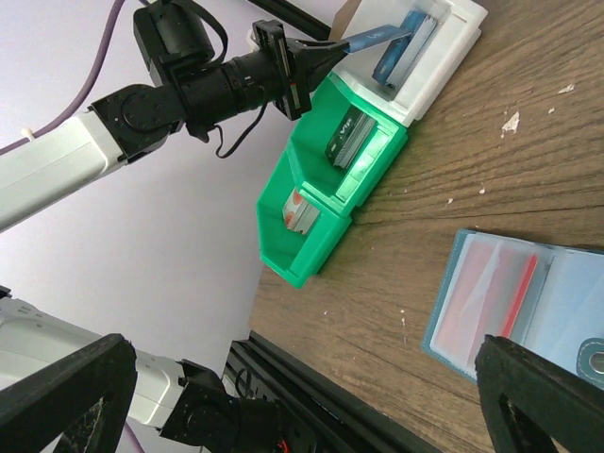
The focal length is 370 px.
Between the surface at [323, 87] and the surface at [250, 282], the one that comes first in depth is the surface at [323, 87].
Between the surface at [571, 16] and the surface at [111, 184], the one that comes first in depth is the surface at [571, 16].
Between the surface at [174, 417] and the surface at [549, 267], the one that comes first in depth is the surface at [549, 267].
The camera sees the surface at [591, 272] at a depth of 198mm.
